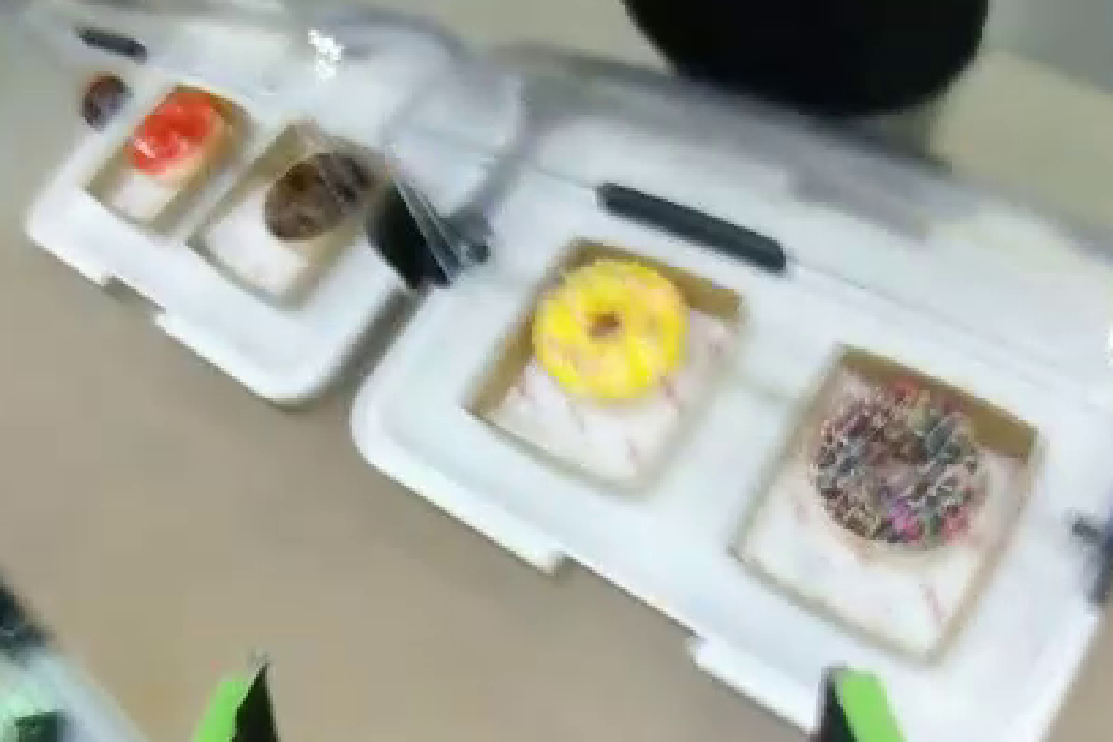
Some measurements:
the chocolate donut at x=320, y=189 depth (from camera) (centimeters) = 75.0
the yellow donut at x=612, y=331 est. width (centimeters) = 9.2
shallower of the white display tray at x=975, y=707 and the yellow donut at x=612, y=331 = white display tray
